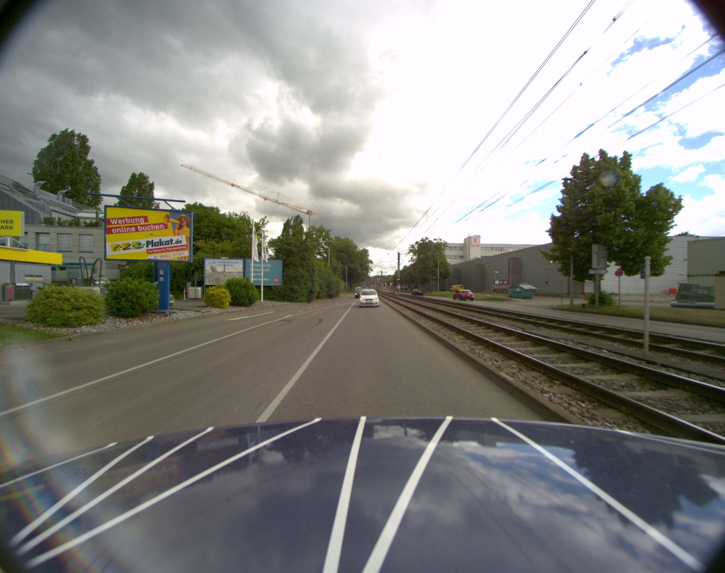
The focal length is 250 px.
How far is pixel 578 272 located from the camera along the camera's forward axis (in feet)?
69.8

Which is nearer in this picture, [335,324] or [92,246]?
[335,324]

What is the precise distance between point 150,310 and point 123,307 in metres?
0.86

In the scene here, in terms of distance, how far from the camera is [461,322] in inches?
467

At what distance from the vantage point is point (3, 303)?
1510 cm

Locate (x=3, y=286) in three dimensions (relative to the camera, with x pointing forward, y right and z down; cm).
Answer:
(1541, -2180, -19)

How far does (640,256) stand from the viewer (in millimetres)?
17900

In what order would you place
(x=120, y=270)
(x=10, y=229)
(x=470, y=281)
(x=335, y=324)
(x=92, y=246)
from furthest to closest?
(x=470, y=281)
(x=92, y=246)
(x=120, y=270)
(x=10, y=229)
(x=335, y=324)

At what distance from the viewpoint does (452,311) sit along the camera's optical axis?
16627 millimetres

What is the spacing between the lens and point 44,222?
2656cm

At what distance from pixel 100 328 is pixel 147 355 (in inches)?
169

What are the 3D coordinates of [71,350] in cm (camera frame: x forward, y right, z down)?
(697, -800, 168)

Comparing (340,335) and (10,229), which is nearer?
(340,335)

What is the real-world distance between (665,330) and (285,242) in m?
28.1

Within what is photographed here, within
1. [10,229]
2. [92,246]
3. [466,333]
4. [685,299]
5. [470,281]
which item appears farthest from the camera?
[470,281]

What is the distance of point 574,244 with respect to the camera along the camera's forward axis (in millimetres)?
19477

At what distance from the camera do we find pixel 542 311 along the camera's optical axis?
794 inches

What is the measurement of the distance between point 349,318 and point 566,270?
1892 cm

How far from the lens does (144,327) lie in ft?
33.4

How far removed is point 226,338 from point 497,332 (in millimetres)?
9424

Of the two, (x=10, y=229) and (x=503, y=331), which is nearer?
(x=503, y=331)

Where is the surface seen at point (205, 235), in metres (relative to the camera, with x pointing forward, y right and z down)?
(43.38, -27.07, -9.21)

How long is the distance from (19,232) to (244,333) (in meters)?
18.7
